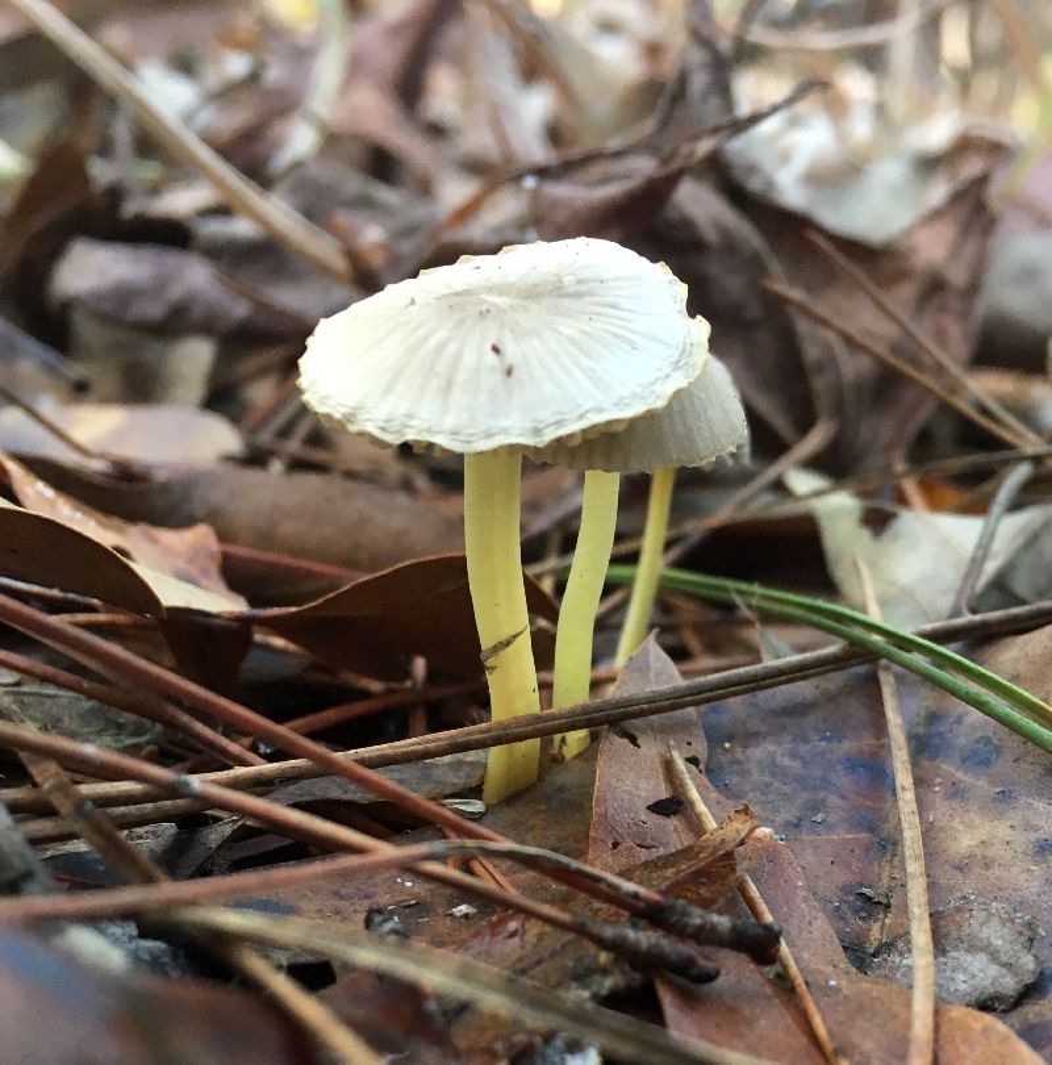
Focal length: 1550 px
> Measure the mushroom seen at (505,404) for me, longest side. I need it in centimetres. Round it.
Roughly 4 cm
> What's the range from the camera to the mushroom seen at (505,404)? I need it in centimetres. Round it.
Roughly 11 cm
> camera to the thin branch seen at (910,861) distance pls
I need it in centimetres. Round it.
Roughly 12 cm
> Set the gripper width for the mushroom seen at (505,404): how wide is it? I need it in centimetres. Round it.
Roughly 3 cm
